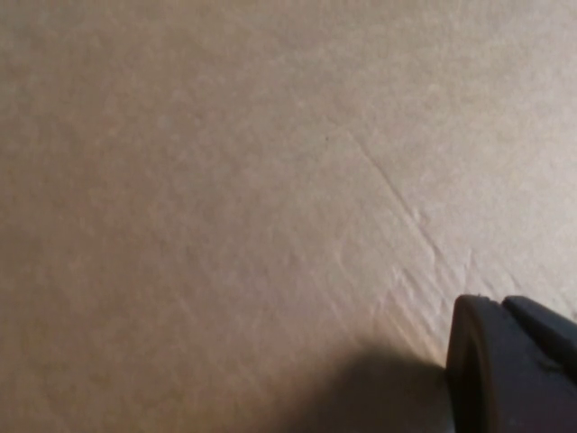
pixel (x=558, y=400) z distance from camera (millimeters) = 76
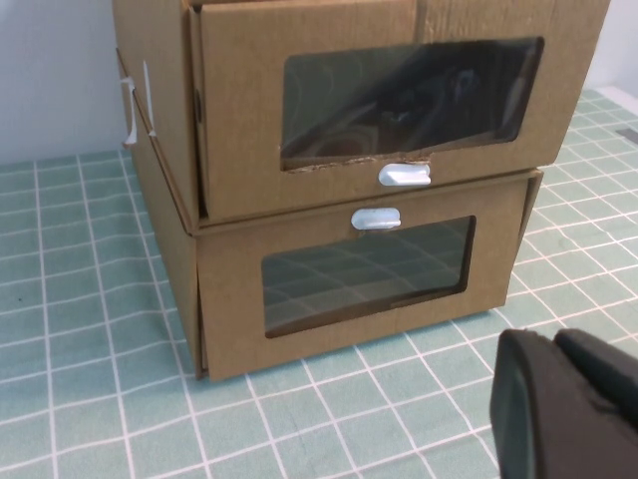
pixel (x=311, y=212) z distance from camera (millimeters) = 401
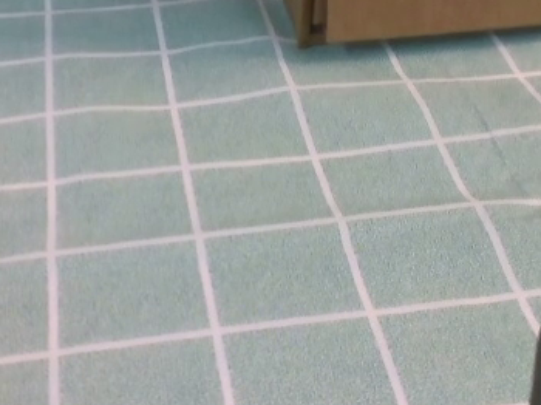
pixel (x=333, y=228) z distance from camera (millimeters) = 313
